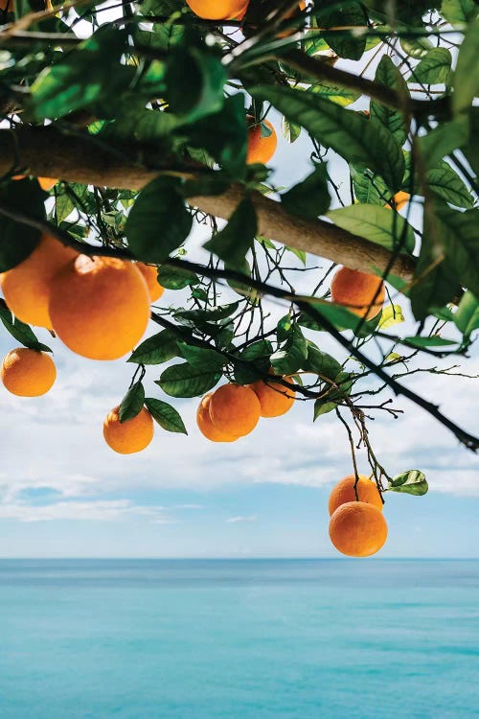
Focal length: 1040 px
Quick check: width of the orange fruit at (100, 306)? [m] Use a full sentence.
To fit around the orange fruit at (100, 306), the fingers should spread 0.076 meters.
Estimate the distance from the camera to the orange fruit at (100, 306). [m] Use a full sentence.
By my estimate, the orange fruit at (100, 306) is 0.717 meters from the camera.
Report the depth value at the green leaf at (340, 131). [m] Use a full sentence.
The green leaf at (340, 131) sits 0.698 meters from the camera.
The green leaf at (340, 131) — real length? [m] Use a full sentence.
Lengthwise, the green leaf at (340, 131) comes in at around 0.116 meters.
